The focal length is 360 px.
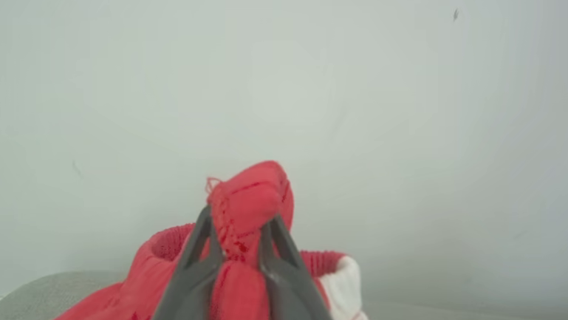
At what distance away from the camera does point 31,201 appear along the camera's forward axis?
457 mm

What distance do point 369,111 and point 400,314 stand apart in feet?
0.70

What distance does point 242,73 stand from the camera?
40.1 centimetres

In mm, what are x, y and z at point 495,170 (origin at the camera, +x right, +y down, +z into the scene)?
(242, 14, 452)

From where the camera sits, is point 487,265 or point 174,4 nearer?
point 174,4

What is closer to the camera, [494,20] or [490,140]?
[494,20]

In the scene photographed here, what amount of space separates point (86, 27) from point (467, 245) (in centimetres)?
53.4

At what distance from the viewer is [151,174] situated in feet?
1.46

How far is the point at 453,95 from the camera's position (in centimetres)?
41.6

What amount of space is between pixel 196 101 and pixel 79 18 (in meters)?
0.15

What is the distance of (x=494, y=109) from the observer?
42.3 centimetres

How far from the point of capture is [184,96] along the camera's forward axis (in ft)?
1.34

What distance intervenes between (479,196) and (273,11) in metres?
0.33

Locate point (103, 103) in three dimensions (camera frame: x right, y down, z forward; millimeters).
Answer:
(-215, -70, 407)

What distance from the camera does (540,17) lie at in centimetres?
38.9

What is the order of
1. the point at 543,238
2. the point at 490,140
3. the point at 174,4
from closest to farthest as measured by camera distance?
the point at 174,4 → the point at 490,140 → the point at 543,238

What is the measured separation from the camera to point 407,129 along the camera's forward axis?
1.409 ft

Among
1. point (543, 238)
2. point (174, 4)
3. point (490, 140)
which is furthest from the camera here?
point (543, 238)

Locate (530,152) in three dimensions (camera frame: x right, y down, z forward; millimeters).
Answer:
(275, -7, 444)

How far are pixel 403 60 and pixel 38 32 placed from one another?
1.296ft

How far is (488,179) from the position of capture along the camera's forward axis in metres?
0.46

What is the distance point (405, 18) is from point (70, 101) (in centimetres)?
37.7
